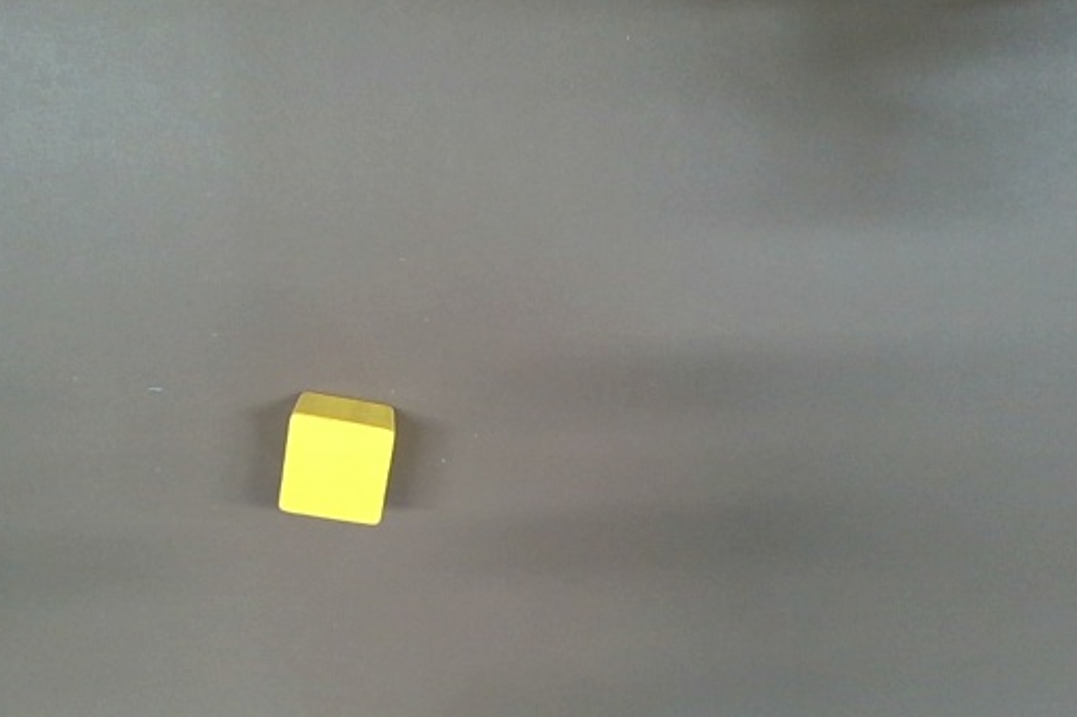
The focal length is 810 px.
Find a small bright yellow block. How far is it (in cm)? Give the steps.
Location: (342, 438)
Opposite edges: (328, 518), (347, 399)
Size in pixels = sqrt((347 - 328)^2 + (518 - 399)^2) = 121 px
Real size: about 6.0 cm
Distance = focal length * real size / size in pixels = 810 * 6.0 / 121 = 40.2 cm
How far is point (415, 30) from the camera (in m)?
0.369
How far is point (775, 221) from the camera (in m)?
0.406
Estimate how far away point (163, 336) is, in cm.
40.3
